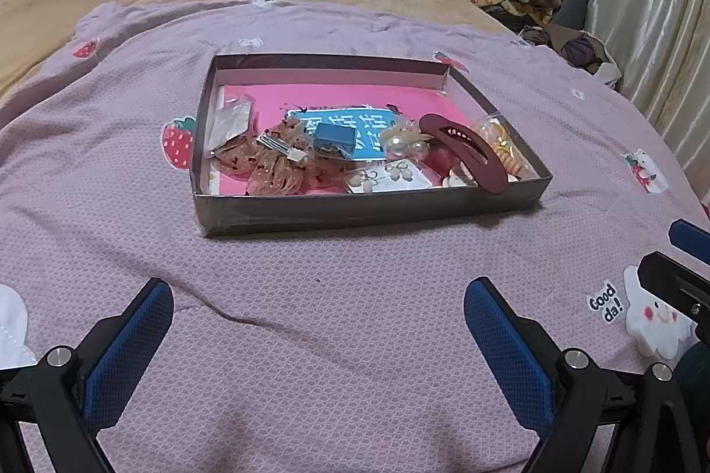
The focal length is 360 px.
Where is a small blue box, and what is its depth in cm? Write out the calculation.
Location: (334, 140)
Edges: (313, 136), (355, 144)
Size in the image = sqrt((355 - 313)^2 + (144 - 136)^2) = 43 px
Real size: about 3.2 cm
Distance = focal length * real size / size in the image = 360 * 3.2 / 43 = 26.8 cm
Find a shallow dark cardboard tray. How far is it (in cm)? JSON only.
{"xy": [221, 214], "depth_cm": 23.2}
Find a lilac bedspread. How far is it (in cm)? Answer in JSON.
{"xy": [318, 395], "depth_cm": 17.2}
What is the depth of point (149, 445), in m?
0.136
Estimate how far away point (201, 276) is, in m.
0.218
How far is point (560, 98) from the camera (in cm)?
49.5
